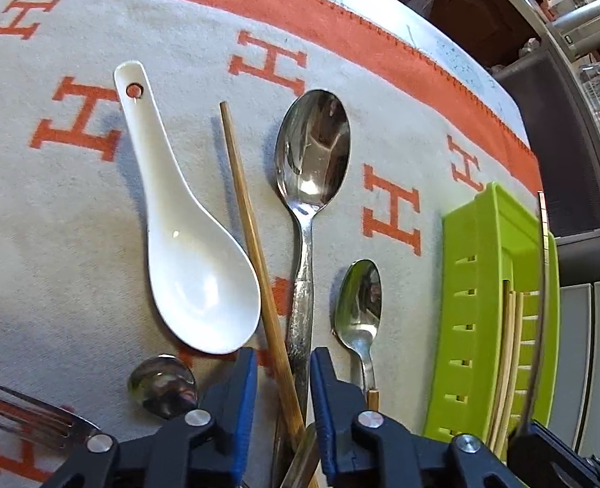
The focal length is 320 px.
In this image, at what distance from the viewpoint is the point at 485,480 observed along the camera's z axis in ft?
0.162

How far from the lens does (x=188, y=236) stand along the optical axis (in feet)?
0.409

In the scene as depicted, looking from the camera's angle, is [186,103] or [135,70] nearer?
[135,70]

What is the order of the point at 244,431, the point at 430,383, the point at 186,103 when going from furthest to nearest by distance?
the point at 430,383 > the point at 186,103 > the point at 244,431

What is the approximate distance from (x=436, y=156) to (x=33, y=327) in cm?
26.0

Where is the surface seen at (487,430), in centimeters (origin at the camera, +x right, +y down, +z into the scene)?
(9.9, 9.1, 12.4)

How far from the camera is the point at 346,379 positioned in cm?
14.6

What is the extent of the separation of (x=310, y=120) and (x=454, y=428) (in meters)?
0.176

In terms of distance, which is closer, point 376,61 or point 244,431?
point 244,431

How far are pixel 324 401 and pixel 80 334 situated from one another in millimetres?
94

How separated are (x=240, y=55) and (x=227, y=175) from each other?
81 mm

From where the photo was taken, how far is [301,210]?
151mm

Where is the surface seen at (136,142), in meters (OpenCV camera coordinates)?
(-0.062, -0.041, 0.109)

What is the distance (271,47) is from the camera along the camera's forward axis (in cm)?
17.3

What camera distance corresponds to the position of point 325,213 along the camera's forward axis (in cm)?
16.1

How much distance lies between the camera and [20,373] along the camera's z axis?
3.26 inches

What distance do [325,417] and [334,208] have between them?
0.107 m

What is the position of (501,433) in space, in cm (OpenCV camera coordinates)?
(16.4, 14.3, 18.5)

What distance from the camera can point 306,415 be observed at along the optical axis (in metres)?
0.133

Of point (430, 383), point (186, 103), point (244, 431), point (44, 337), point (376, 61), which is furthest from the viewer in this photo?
point (376, 61)

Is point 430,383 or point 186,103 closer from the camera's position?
point 186,103

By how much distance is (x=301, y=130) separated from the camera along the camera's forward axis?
0.464 feet

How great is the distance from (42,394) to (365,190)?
0.186 m
